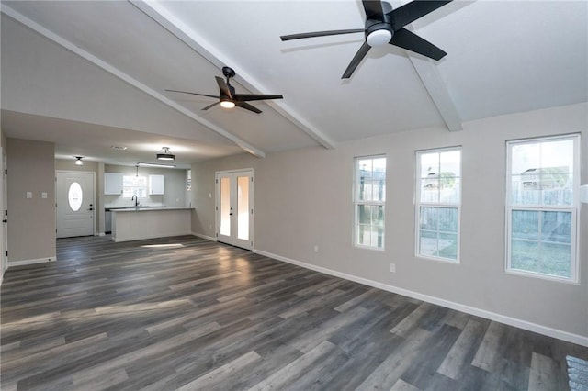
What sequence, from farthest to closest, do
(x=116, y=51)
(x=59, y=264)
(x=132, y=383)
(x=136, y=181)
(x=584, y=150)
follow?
1. (x=136, y=181)
2. (x=59, y=264)
3. (x=116, y=51)
4. (x=584, y=150)
5. (x=132, y=383)

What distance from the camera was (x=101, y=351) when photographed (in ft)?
8.25

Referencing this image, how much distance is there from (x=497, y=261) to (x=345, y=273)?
7.47 feet

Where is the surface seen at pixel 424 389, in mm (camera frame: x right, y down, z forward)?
(1026, 1533, 2080)

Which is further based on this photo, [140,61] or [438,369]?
[140,61]

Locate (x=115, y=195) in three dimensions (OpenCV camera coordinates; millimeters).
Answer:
(-6583, 17, 9711)

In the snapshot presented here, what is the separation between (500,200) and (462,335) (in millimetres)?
1642

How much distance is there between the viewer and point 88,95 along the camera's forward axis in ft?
13.8

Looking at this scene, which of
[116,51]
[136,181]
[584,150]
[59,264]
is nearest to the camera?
[584,150]

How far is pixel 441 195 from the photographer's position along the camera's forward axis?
3.75 m

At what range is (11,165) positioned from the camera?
527 centimetres

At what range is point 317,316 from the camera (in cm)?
328

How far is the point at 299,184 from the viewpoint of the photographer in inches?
222

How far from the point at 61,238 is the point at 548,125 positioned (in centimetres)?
1171

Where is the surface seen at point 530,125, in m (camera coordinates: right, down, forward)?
(2.70, -0.80, 3.01)

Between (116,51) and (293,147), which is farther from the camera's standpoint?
(293,147)

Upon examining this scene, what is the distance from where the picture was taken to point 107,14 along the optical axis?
3104 mm

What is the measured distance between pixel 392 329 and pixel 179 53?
442 cm

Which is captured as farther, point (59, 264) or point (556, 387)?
point (59, 264)

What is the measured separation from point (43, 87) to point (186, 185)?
752 centimetres

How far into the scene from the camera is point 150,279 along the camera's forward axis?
14.9 feet

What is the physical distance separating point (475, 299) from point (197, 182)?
8257 mm

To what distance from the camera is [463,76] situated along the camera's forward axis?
278cm
